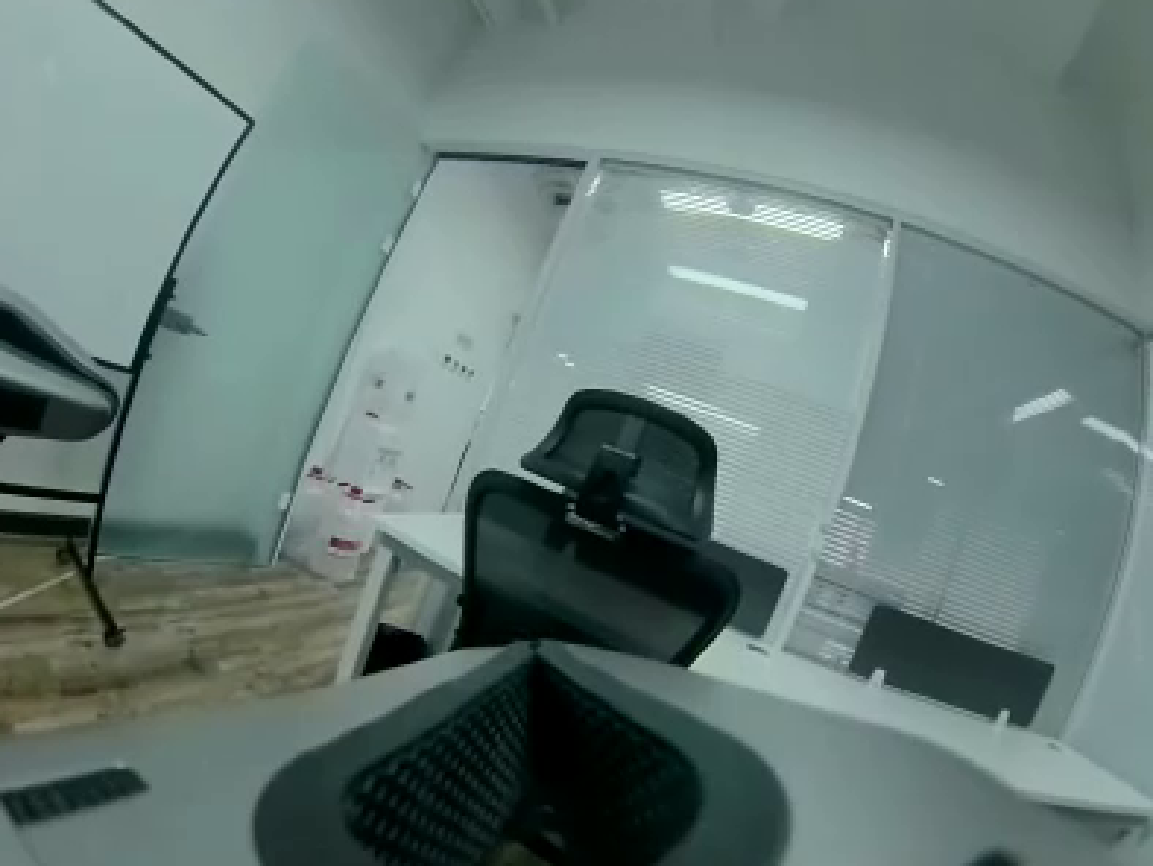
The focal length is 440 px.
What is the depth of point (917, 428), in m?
1.276
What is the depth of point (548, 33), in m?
2.218
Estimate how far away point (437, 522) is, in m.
1.396
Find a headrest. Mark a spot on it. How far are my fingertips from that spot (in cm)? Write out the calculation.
Where the fingertips would meet: pixel (506, 636), depth ~ 10.7 cm
Headrest: pixel (633, 457), depth ~ 68.3 cm
Forward = object depth - fingertip depth = 68.3 - 10.7 = 57.6 cm
Right of the fingertips ~ 16.4 cm
Down from the fingertips ~ -0.7 cm
Total distance = sqrt(forward**2 + right**2 + down**2) = sqrt(57.6**2 + 16.4**2 + (-0.7)**2) = 59.9 cm
